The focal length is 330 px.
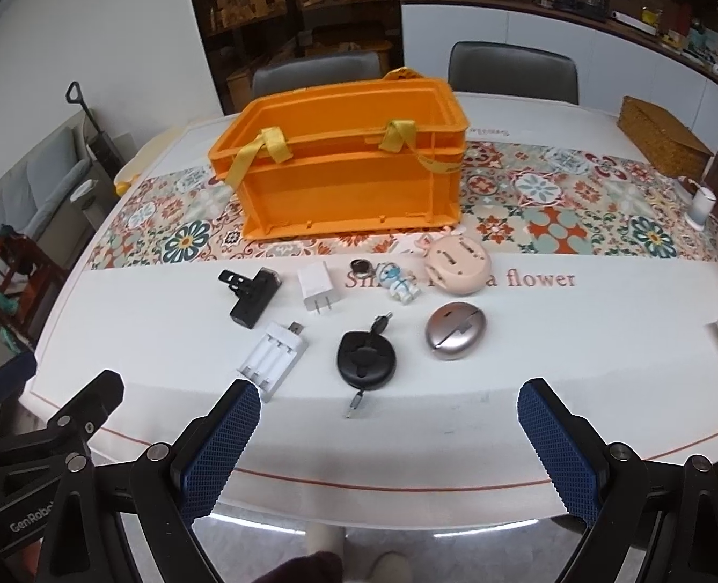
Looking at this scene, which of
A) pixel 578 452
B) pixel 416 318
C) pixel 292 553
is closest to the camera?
pixel 578 452

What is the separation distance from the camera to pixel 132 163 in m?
1.415

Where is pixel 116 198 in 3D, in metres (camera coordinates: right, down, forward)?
(-1.605, -0.598, 1.679)

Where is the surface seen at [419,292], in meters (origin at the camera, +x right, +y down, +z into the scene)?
(0.065, 0.001, 0.350)

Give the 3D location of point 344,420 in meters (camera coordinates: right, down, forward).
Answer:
(-0.015, 0.116, 0.283)

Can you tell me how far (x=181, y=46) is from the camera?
1.228 metres

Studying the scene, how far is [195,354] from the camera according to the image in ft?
1.136

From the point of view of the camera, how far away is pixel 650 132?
17.79 inches

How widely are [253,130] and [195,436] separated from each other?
1.447 feet

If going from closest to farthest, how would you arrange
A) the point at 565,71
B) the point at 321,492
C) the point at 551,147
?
the point at 321,492 < the point at 551,147 < the point at 565,71

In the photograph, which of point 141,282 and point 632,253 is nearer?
point 632,253

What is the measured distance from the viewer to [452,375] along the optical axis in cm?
29.4

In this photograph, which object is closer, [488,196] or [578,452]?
[578,452]

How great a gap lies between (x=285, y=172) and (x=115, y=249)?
41.9 centimetres

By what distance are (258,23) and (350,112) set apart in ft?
3.891

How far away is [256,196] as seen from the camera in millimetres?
385

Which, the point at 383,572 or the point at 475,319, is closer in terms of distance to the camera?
the point at 475,319

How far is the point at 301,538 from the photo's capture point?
2.533 feet

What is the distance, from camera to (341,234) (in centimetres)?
42.8

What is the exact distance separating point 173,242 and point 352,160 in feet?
1.119

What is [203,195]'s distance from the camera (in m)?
0.552

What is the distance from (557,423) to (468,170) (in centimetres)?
48.3

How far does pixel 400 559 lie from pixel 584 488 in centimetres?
92.5
